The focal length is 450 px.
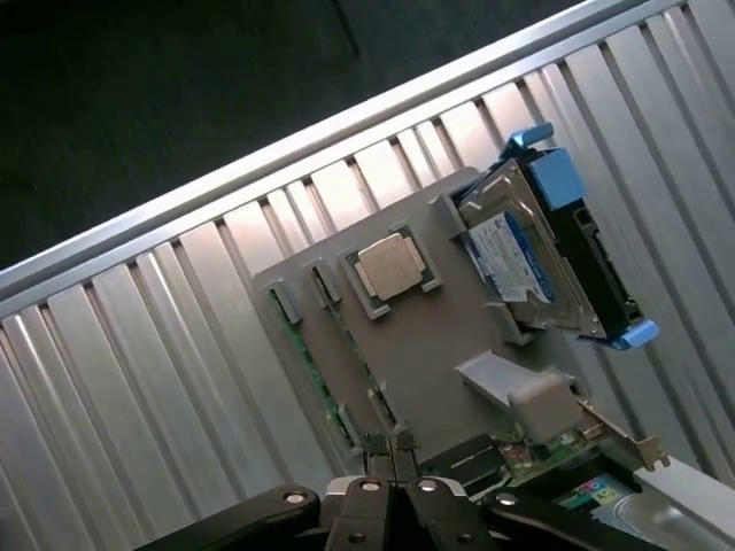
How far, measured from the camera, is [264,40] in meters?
1.24

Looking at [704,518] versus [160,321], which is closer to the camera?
[704,518]

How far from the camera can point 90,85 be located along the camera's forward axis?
1224 mm

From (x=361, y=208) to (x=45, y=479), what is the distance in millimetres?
338

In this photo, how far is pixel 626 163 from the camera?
0.38m

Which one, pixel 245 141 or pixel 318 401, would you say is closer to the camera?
pixel 318 401

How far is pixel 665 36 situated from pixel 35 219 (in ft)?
4.58

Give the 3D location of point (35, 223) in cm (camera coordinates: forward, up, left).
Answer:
(118.9, 15.3, 88.1)

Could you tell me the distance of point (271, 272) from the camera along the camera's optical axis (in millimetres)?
367

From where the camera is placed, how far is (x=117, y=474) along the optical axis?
364 mm

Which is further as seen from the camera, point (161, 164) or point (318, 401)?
point (161, 164)

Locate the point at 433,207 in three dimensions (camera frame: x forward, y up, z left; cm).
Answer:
(36.9, 6.0, -5.5)

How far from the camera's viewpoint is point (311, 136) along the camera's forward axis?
1.238 ft

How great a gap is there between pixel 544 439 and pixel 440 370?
14.0 cm

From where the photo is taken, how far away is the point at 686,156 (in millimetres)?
387

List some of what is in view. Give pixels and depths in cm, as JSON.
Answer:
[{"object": "ram stick", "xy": [314, 364], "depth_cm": 35.5}]

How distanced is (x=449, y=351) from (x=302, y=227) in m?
0.16

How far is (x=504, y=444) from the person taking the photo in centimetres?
32.3
